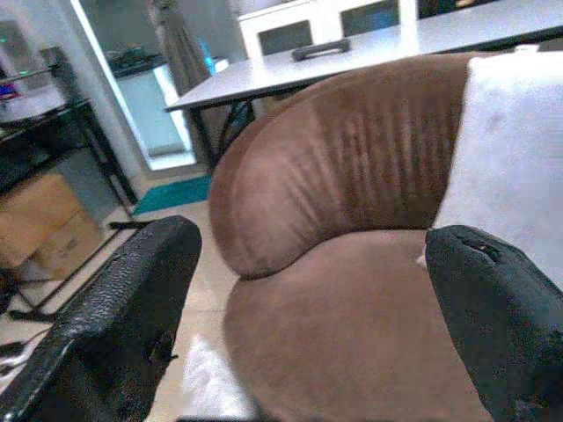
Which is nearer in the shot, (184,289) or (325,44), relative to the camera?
(184,289)

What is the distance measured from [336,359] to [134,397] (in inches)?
22.83

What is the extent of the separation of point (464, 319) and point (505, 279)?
0.021m

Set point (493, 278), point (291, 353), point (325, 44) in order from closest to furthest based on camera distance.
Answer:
point (493, 278)
point (291, 353)
point (325, 44)

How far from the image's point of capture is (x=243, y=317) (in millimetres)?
748

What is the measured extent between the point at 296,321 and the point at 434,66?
62.8 cm

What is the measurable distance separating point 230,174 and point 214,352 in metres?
0.378

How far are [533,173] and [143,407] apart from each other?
612 millimetres

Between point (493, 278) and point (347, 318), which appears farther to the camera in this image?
point (347, 318)

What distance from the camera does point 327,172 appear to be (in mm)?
864

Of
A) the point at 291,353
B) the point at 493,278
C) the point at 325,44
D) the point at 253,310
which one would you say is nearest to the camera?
the point at 493,278

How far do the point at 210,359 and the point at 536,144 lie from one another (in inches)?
26.34

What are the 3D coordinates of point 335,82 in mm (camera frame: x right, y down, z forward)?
(121, -316, 884)

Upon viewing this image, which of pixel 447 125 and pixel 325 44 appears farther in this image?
pixel 325 44

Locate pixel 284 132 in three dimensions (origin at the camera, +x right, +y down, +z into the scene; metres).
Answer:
(-0.005, -0.184, 0.848)

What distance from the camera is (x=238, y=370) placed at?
67.1 cm

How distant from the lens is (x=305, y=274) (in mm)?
804

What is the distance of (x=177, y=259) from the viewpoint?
0.272 ft

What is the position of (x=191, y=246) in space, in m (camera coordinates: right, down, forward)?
(-0.025, 0.009, 0.094)

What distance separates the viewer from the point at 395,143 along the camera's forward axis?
2.685ft

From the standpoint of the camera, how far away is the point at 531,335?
64mm

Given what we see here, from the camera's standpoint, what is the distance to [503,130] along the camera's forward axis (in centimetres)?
56.0

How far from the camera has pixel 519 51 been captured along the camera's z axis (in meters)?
0.603
